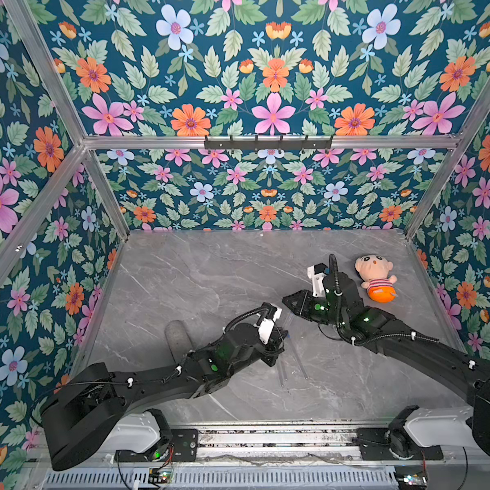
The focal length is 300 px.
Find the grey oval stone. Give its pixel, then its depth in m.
(177, 337), 0.910 m
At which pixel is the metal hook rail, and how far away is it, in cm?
(209, 145), 93.7 cm
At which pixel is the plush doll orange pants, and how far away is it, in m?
(379, 293), 0.975 m
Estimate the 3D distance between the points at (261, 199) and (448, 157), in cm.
64.2
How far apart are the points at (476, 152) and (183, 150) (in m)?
0.916
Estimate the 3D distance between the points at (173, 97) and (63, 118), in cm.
33.2
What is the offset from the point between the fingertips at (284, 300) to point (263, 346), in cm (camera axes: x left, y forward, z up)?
6.3, -11.8, -9.2
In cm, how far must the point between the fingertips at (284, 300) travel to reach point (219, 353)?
25.6
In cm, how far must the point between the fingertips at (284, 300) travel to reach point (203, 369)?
30.7
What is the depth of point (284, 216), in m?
1.218
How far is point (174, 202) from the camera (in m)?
1.153
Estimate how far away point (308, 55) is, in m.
0.775
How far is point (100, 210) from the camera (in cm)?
111.5
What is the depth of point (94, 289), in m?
1.068
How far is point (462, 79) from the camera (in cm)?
82.5
